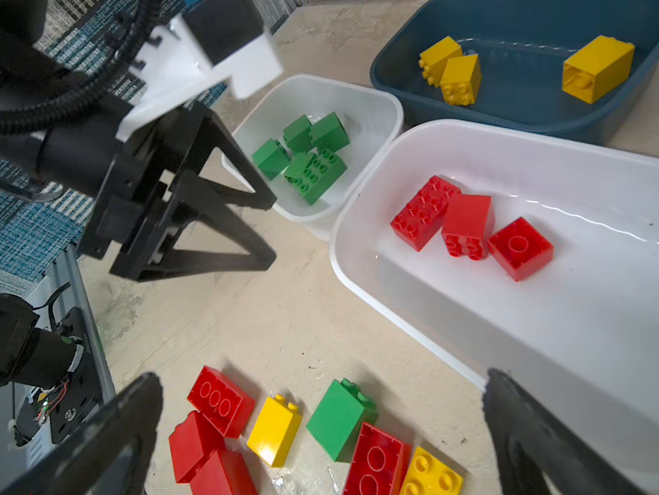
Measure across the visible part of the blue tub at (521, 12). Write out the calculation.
Actual size ~ 24.8 cm
Edge pixels: (391, 38), (655, 65)
Apparent size = sqrt((655 - 391)**2 + (65 - 38)**2) = 265 px
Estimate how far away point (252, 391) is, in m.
0.325
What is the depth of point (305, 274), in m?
0.368
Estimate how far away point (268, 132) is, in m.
0.499
